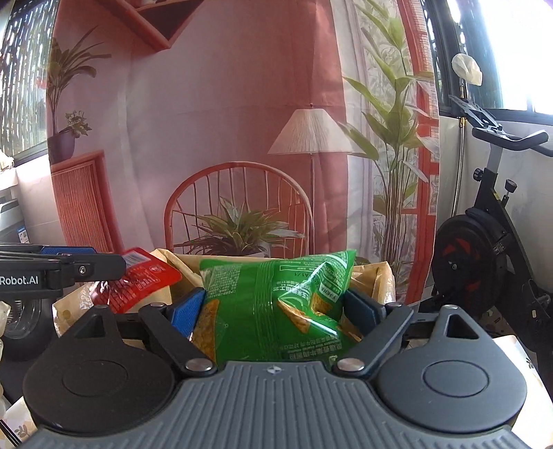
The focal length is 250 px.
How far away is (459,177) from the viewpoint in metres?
1.098

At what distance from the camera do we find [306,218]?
0.709 metres

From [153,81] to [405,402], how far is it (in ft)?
2.302

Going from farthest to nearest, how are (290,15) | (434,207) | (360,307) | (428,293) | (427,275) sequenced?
1. (428,293)
2. (427,275)
3. (434,207)
4. (290,15)
5. (360,307)

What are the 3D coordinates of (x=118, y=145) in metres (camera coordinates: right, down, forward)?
(-0.392, -0.207, 0.538)

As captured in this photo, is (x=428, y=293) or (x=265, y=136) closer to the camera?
(x=265, y=136)

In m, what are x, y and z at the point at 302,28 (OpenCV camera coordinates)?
(0.074, -0.536, 0.541)

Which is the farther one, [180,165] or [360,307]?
[180,165]

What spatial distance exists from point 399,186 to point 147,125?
749 millimetres

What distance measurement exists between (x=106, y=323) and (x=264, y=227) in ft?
2.039

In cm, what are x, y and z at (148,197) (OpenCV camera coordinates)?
(-32.2, -7.7, 60.0)

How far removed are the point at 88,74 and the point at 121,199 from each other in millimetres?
367

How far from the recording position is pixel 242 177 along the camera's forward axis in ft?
2.090

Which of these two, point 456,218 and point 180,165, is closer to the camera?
point 180,165

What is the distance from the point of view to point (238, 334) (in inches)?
4.02

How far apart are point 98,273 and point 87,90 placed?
0.641 metres

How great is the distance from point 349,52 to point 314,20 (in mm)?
137

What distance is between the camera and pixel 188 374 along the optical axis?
0.174 ft

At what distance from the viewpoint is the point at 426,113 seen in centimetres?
68.4

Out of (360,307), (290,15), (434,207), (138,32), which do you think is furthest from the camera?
(434,207)

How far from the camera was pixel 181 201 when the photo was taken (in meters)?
0.622

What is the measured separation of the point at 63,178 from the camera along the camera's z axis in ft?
1.701

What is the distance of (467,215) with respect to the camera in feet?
2.881
